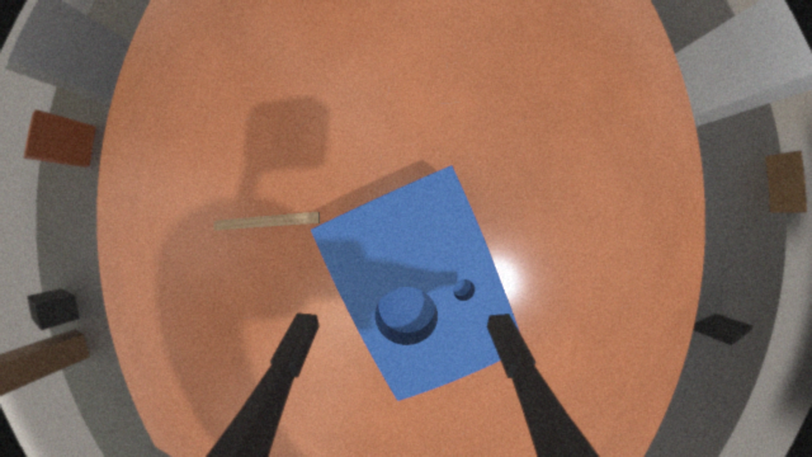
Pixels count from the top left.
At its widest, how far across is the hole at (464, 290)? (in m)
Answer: 0.013 m
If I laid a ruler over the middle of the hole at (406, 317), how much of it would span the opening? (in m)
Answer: 0.037 m
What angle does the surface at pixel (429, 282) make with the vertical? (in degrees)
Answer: 90 degrees
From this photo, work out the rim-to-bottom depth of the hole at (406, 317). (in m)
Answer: 0.020 m
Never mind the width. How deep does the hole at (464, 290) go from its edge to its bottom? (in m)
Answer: 0.012 m
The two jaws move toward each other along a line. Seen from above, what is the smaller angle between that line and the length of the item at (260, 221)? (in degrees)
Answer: 4 degrees
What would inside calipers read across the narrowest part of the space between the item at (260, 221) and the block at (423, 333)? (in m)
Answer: 0.008 m
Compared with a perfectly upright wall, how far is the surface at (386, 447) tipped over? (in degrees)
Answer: 90 degrees
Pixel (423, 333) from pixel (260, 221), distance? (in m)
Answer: 0.145 m
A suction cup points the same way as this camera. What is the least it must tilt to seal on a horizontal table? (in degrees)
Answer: 2 degrees
